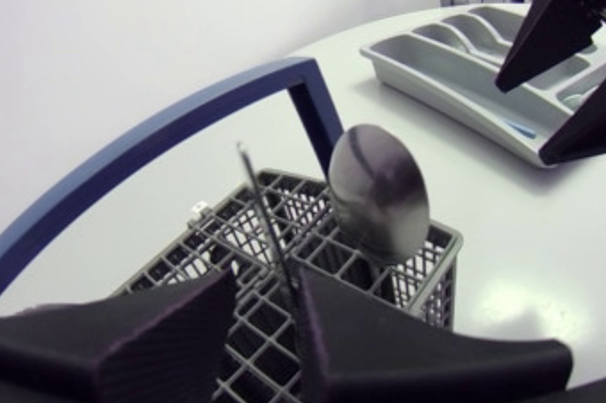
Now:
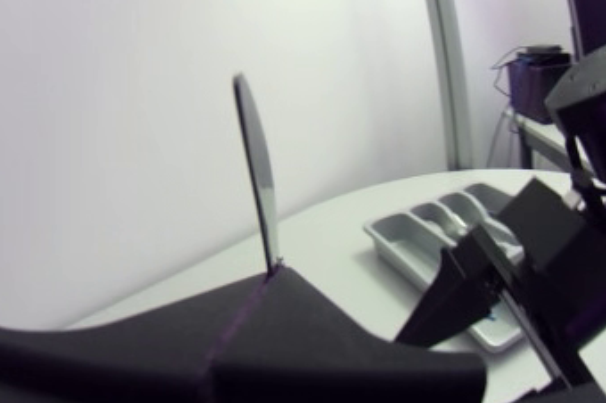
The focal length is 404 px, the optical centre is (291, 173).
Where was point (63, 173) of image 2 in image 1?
[11, 44]
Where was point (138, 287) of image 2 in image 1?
hidden
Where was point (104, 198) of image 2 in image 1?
[60, 63]
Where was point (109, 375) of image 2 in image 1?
on the gripper
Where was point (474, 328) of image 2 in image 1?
[520, 140]
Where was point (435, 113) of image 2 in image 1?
out of view
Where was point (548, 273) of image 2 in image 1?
moved
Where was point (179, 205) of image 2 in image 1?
[147, 60]
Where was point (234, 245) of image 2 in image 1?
hidden
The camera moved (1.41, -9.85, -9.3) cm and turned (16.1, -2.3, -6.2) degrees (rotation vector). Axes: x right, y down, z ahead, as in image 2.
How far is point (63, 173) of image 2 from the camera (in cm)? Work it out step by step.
In image 1: (11, 44)
Lens distortion: too large to triangulate
Depth by eye ≈ 64.4 cm
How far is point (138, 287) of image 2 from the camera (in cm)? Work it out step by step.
In image 1: hidden, so can't triangulate
Depth by eye ≈ 75.6 cm
